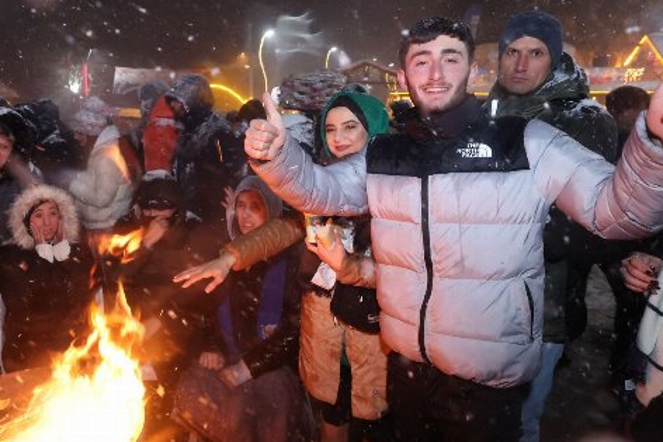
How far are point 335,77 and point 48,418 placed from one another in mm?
4790

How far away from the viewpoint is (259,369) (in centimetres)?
333

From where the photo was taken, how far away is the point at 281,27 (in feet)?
119

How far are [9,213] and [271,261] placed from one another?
2910mm

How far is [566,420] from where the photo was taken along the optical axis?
194 inches

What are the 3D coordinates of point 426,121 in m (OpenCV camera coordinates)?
(0.48, -0.54, 2.31)

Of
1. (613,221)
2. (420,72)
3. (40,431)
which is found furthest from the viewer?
(40,431)

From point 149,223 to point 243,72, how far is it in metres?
35.2

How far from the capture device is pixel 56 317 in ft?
13.0

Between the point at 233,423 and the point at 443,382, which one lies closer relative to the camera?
the point at 443,382

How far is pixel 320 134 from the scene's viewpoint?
10.6 feet

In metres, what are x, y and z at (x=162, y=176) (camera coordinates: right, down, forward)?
(-2.39, -0.63, 5.62)

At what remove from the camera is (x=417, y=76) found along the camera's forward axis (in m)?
2.35

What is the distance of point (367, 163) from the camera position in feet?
7.90

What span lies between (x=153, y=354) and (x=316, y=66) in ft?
117

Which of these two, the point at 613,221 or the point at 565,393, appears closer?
the point at 613,221

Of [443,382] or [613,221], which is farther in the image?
[443,382]

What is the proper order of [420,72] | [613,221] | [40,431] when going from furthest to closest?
[40,431] > [420,72] > [613,221]

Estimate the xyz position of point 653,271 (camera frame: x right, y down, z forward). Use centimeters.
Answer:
(184, 27, 292)

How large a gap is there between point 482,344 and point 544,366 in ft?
4.72

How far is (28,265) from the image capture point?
380cm

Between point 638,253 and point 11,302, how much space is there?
5.11 m

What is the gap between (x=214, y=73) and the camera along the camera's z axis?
125ft
